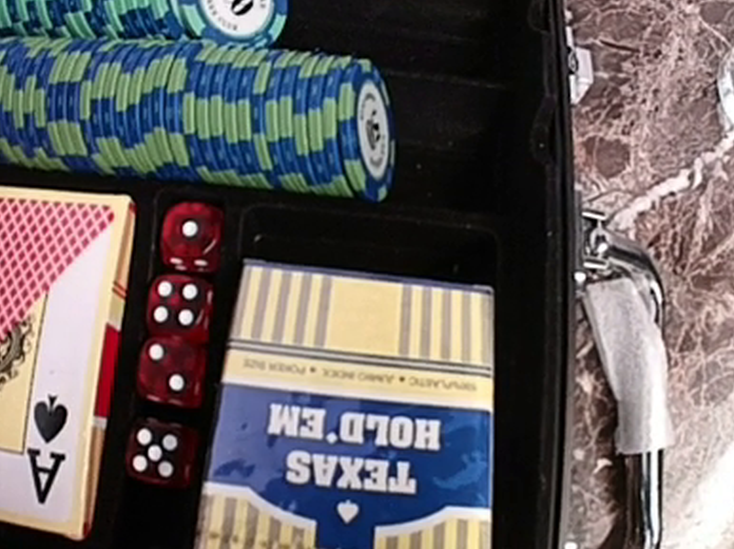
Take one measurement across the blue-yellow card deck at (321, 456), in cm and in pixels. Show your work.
Real size ≈ 6.4 cm
Edge pixels: (214, 444), (492, 475)
Size in the image = √((492 − 214)² + (475 − 444)²) = 280 px
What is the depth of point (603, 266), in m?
0.179
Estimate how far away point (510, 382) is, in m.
0.163
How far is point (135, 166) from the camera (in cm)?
16.4
